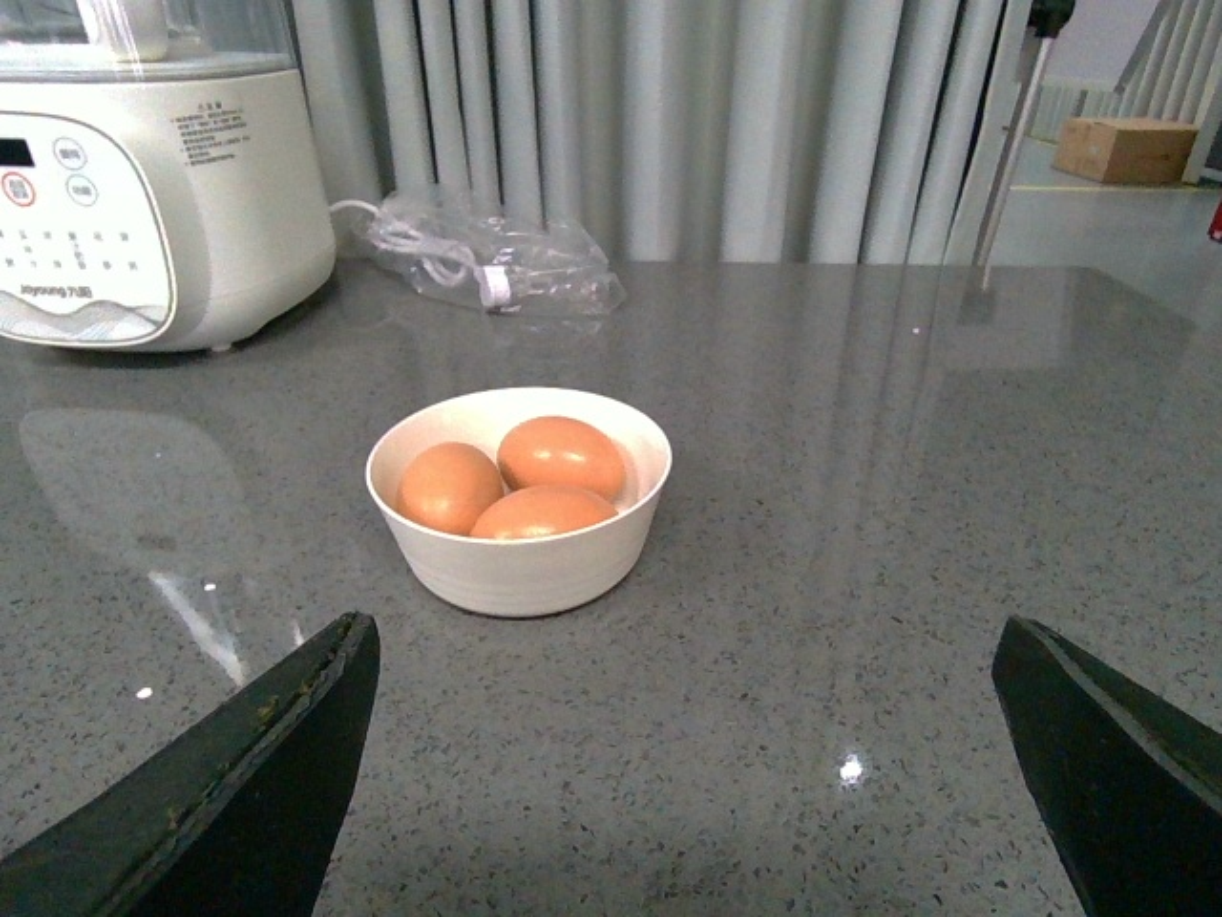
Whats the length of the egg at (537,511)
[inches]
1.9 inches
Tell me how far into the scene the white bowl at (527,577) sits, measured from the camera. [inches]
10.4 inches
